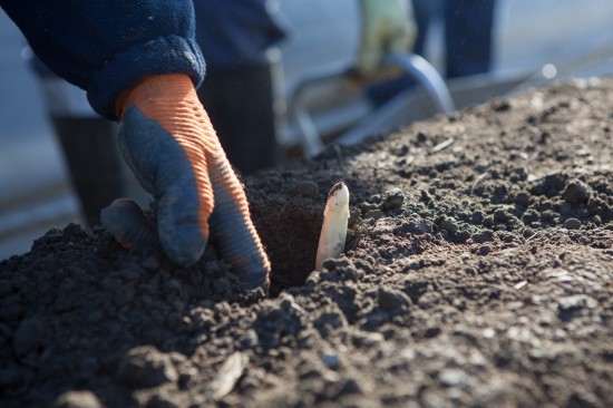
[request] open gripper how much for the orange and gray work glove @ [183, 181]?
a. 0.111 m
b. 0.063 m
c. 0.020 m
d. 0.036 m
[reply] a
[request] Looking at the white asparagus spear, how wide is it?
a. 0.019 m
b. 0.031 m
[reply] a
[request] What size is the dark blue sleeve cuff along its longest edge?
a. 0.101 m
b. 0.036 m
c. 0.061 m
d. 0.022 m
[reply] a
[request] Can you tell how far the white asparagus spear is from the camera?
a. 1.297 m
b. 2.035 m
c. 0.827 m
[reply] c
